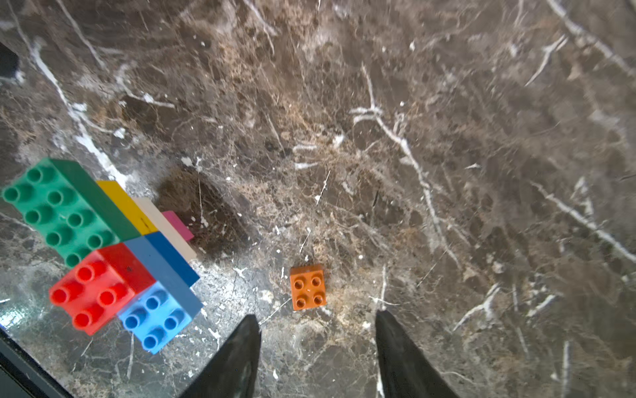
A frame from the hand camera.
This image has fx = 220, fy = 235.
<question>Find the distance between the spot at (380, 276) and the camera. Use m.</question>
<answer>Close to 0.237 meters.</answer>
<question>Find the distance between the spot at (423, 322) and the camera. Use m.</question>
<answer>Close to 0.244 meters.</answer>
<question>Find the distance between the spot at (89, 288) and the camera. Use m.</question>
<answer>Close to 0.118 meters.</answer>
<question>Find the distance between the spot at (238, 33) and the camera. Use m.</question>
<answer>Close to 0.215 meters.</answer>
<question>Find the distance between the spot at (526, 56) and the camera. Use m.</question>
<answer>Close to 0.248 meters.</answer>
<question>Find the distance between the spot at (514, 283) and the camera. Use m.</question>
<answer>Close to 0.254 meters.</answer>
